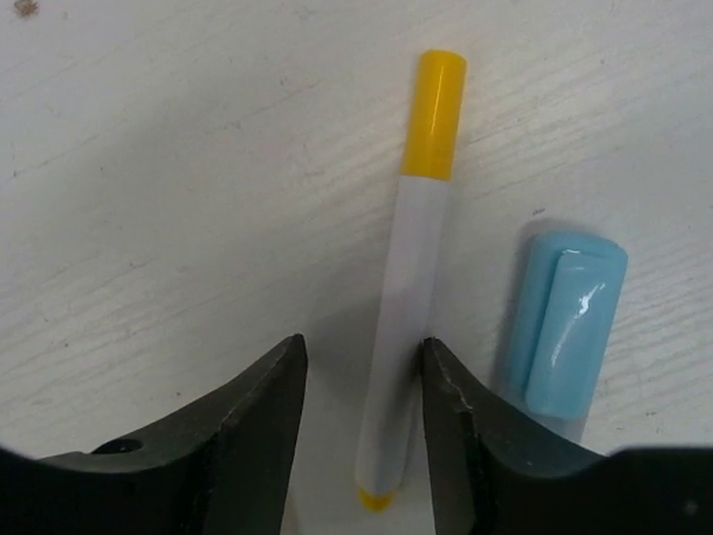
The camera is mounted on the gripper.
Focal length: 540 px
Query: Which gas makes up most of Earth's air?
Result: Nitrogen makes up most of Earth's air.
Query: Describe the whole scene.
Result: A slim white marker-like pen with a yellow cap and a yellow end lies on a scuffed whitish surface, with its lower part between two black gripper fingers. To its right is a glossy light blue object with a raised clip-like part and a paler section below, partly hidden by the gripper.
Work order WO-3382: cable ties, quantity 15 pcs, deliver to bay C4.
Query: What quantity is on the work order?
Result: The work order lists 15 pcs of cable ties.
Query: How much depth separates the light blue cap @ 564,320 from pixel 346,261 in centimeters?
Result: 2.1
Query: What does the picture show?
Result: It shows black gripper fingers around a white and yellow marker-like pen on a pale surface, with a light blue object beside it.
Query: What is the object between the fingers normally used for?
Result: It looks like a marker pen, which is used for writing or drawing.
